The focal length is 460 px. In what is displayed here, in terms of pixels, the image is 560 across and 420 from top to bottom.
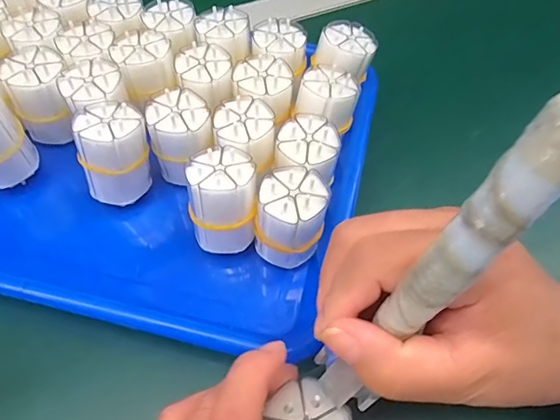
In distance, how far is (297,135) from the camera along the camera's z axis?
27.3cm

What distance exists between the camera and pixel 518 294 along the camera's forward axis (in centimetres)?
15.9

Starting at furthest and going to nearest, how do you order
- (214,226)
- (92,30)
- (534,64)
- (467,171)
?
(467,171), (534,64), (92,30), (214,226)

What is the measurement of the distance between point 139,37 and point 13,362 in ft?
0.72

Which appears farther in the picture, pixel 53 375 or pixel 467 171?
pixel 467 171

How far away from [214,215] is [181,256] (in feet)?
0.18

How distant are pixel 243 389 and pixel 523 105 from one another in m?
1.04

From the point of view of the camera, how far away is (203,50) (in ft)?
1.02

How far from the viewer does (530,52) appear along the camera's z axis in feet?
3.00

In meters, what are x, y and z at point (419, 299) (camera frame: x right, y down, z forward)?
(0.045, 0.029, 0.150)

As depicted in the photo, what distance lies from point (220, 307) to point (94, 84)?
160mm

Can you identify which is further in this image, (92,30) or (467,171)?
(467,171)

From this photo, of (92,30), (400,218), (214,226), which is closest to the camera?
(400,218)

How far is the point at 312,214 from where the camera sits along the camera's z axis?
0.826 ft

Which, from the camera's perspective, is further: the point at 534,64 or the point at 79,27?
the point at 534,64

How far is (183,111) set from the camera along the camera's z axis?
279 millimetres

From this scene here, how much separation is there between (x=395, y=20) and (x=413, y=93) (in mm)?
189

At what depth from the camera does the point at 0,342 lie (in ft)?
0.88

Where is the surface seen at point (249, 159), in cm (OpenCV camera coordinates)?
(-1.8, -2.9, 26.5)

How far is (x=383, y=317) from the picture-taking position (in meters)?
0.17

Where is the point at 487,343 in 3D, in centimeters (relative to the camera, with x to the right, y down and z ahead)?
(7.4, 4.8, 16.5)

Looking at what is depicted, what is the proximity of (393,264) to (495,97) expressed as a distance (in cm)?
104.5

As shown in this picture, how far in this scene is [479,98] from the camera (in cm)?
107.2
